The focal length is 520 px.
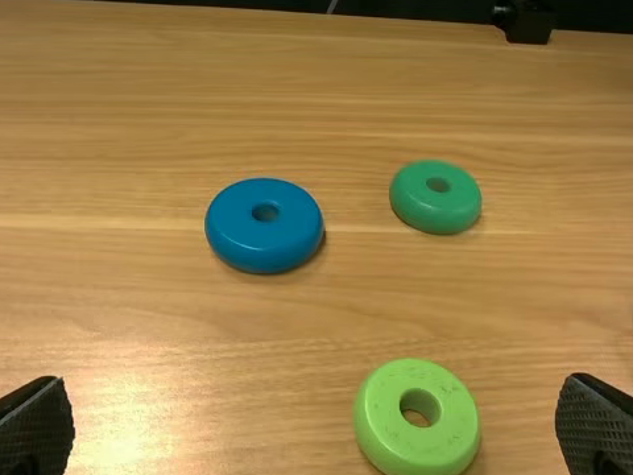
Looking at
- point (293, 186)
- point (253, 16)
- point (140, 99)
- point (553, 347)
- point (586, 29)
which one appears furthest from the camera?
point (586, 29)

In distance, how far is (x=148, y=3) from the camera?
55.5 cm

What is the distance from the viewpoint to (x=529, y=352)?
261 mm

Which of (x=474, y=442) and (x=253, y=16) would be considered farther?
(x=253, y=16)

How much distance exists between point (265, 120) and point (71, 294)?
0.200m

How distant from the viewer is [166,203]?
0.318 meters

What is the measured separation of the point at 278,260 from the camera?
0.275m

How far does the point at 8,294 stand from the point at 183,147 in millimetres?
153

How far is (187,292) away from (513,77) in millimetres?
386

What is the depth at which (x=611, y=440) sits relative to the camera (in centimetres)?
6.8

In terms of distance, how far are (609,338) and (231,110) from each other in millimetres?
300

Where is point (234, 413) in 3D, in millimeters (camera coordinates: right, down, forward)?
(-36, 76, 224)

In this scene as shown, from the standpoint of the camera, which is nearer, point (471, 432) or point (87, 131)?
point (471, 432)

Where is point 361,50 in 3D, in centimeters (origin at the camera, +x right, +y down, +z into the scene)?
(4.5, -18.5, 50.6)

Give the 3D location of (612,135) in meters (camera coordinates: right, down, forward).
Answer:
(0.247, -0.086, 0.430)

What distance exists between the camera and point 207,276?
10.96 inches

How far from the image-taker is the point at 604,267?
31.2cm

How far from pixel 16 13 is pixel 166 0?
151mm

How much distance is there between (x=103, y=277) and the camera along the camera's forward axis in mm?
271

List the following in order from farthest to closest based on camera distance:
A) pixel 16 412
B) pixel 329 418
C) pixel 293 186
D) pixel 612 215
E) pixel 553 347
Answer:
pixel 612 215 → pixel 293 186 → pixel 553 347 → pixel 329 418 → pixel 16 412

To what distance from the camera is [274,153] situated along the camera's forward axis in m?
0.367

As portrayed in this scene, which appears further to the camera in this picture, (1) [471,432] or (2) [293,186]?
(2) [293,186]

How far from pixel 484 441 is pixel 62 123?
34.3 centimetres
